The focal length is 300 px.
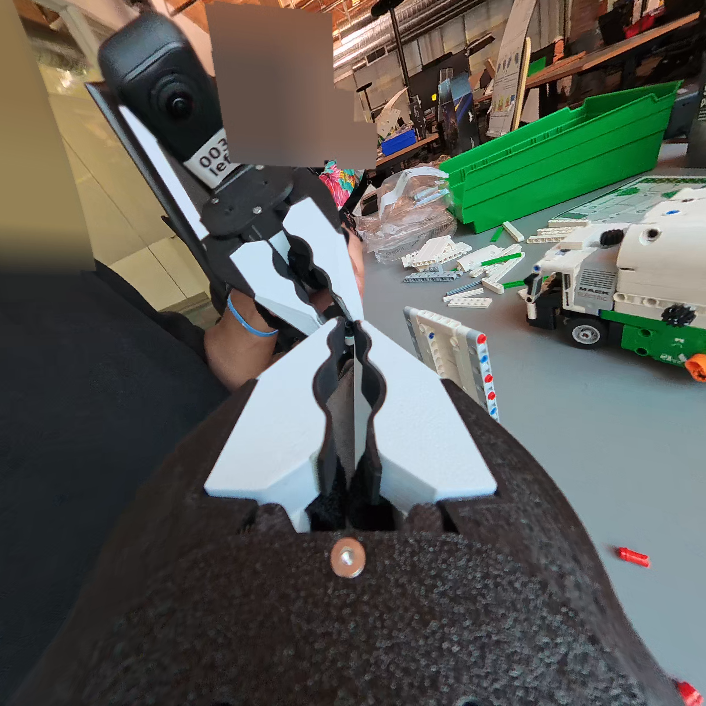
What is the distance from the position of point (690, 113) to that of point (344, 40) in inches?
257.46

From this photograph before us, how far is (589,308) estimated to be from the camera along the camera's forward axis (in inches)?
8.63

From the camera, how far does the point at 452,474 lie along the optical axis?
67 mm

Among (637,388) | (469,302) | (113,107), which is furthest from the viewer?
(113,107)

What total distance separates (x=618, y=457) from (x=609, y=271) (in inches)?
4.73

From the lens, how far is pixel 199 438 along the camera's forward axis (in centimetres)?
7.6

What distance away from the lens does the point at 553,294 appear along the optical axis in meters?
0.239

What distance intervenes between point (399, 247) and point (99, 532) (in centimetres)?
55.6

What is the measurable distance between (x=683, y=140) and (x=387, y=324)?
602 mm

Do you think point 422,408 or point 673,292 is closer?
point 422,408

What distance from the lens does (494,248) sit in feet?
1.383

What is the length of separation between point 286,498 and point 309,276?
0.620ft

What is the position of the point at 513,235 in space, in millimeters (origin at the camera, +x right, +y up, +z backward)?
(241, 177, -444)

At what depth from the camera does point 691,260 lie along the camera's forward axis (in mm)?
159

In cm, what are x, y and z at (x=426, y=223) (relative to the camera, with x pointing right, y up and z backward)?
(13.8, 24.1, -55.3)

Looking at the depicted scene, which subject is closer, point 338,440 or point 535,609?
point 535,609

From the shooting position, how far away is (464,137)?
1233mm

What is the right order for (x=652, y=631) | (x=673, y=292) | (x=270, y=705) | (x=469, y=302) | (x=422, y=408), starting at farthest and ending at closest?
1. (x=469, y=302)
2. (x=673, y=292)
3. (x=652, y=631)
4. (x=422, y=408)
5. (x=270, y=705)

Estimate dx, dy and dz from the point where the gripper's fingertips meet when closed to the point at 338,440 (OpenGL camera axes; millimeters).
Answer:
(-12, -97, -123)

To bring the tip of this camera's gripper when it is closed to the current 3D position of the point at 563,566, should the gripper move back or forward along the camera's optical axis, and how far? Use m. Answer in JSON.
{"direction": "back", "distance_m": 0.101}

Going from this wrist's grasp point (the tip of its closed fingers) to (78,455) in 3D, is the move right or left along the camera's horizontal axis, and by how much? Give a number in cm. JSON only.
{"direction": "left", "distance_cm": 17.3}

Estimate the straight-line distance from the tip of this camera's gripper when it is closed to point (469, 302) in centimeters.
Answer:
24.9

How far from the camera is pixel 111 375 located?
0.773ft

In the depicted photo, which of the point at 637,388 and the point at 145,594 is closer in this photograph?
the point at 145,594

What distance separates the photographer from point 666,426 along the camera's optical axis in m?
0.178

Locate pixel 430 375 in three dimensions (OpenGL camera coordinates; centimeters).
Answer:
(2.5, -0.7, -9.7)
